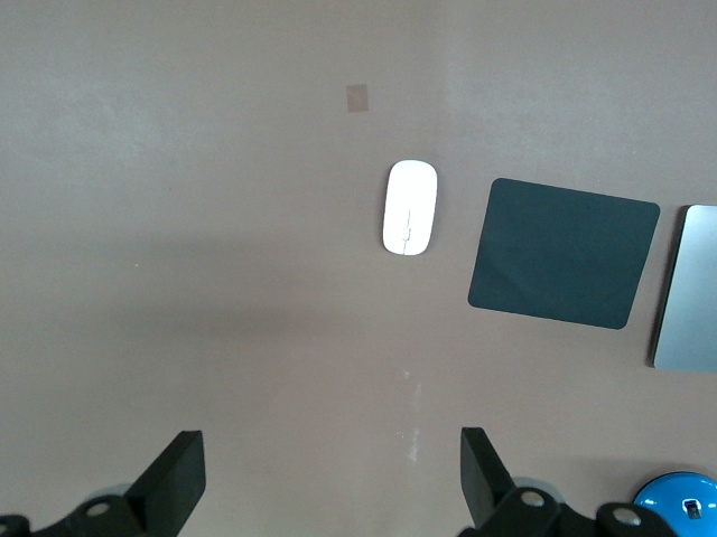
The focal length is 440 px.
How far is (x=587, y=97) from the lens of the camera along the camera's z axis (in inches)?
19.53

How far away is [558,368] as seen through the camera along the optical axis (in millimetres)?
568

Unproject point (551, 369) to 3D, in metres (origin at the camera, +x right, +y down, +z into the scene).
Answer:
(0.250, 0.127, 0.569)

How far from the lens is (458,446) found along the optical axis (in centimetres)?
59.7

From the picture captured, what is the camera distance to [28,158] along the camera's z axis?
0.527 meters

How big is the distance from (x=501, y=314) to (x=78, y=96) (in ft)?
1.899

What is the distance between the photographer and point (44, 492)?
0.631m

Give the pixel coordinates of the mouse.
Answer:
(409, 208)

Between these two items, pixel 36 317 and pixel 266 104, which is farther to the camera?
pixel 36 317

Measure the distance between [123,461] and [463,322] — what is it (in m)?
0.518

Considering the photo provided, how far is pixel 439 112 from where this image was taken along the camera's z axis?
50.4cm

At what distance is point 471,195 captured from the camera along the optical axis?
0.524 metres

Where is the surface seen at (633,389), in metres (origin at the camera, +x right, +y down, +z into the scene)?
(0.360, 0.155, 0.571)

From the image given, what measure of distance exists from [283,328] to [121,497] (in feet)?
1.508

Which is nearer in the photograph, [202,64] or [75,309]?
[202,64]

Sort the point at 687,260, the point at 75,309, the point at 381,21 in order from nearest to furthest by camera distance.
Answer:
the point at 381,21, the point at 687,260, the point at 75,309

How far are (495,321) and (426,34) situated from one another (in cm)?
35.4

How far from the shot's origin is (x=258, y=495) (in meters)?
0.623
